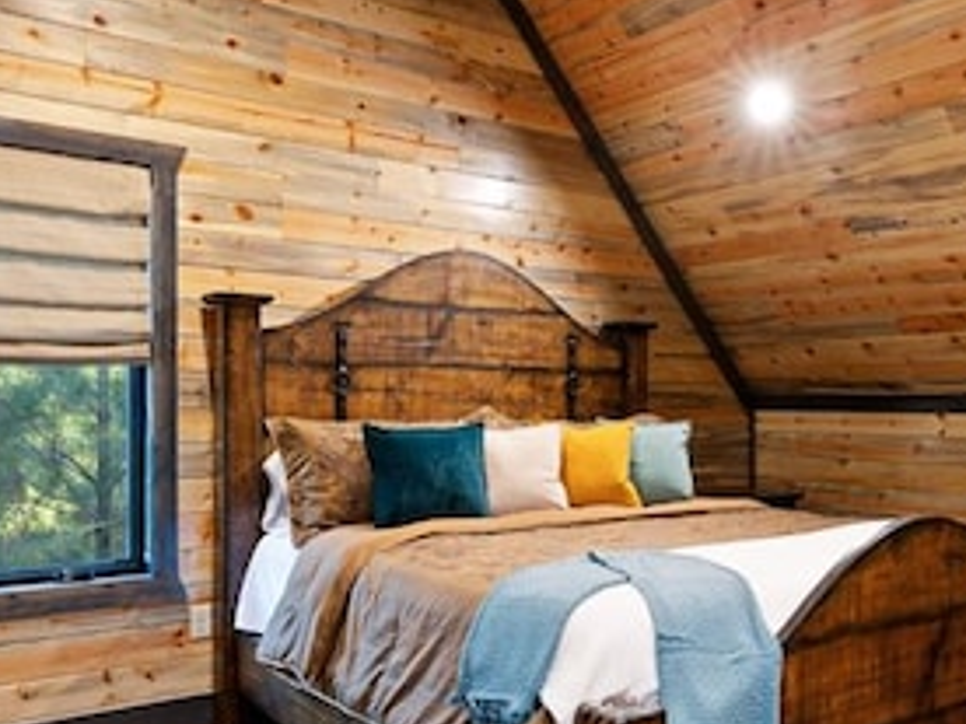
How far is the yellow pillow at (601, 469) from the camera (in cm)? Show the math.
Edges: (601, 421), (601, 507)
Real size ≈ 33.0 cm
Size in the image = 507 − 421 = 86 px
Focal length ≈ 1070 px
Distance from the camera = focal length × real size ÷ size in the image = 1070 × 33.0 ÷ 86 = 410.6 cm
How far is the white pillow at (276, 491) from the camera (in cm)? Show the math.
Edges: (274, 450), (274, 529)
Real size ≈ 28.6 cm
Size in the image = 529 − 450 = 79 px
Distance from the camera = focal length × real size ÷ size in the image = 1070 × 28.6 ÷ 79 = 387.4 cm
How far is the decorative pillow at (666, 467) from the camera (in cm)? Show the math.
Edges: (662, 420), (662, 504)
Real size ≈ 33.3 cm
Size in the image = 504 − 420 = 84 px
Distance from the camera = focal length × real size ÷ size in the image = 1070 × 33.3 ÷ 84 = 424.2 cm
